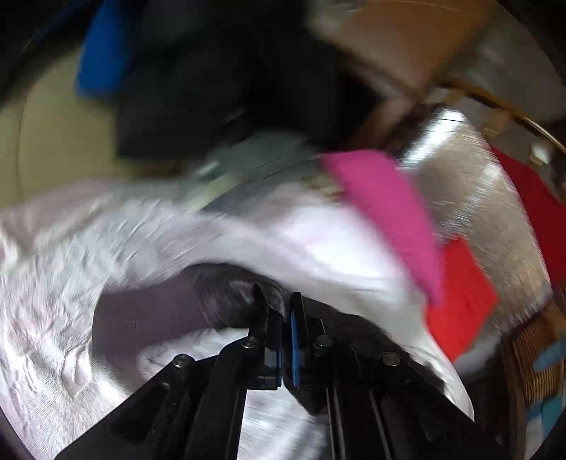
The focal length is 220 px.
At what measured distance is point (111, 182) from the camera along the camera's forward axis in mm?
200

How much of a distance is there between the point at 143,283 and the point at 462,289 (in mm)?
907

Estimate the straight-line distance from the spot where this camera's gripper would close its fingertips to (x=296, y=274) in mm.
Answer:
211

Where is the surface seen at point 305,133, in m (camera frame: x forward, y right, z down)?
(0.322, 0.037, -0.179)

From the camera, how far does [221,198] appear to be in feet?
0.931

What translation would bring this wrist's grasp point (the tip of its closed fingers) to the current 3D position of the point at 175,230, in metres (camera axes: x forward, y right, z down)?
(0.115, -0.133, -0.050)

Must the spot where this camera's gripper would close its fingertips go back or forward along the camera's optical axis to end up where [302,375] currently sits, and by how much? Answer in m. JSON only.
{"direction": "back", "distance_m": 0.061}

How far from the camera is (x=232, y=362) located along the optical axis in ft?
0.217

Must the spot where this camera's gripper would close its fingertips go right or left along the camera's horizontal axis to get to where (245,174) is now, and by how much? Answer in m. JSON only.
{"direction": "left", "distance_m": 0.050}

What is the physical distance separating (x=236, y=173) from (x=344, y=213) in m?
0.231

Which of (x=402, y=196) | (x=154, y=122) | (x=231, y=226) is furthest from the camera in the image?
(x=402, y=196)

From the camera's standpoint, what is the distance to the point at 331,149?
0.386 m

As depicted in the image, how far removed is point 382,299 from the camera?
1.270 feet

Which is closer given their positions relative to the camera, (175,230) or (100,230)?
(100,230)

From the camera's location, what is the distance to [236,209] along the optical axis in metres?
0.308

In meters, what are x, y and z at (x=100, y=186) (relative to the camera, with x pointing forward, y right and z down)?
(0.189, -0.225, -0.070)

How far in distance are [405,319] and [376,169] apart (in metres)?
0.316

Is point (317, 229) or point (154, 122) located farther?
point (317, 229)

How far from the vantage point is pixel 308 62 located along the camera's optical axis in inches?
8.09

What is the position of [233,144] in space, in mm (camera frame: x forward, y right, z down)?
(253, -64, -127)

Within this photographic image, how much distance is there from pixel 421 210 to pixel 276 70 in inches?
13.99

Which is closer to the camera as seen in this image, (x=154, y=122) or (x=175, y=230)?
(x=154, y=122)

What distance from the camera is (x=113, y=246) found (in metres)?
0.182

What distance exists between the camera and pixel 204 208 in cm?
27.9

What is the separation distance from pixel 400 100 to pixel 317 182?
424mm

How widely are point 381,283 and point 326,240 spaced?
14.2 centimetres

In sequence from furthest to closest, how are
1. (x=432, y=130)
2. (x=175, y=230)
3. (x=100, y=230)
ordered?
(x=432, y=130) > (x=175, y=230) > (x=100, y=230)
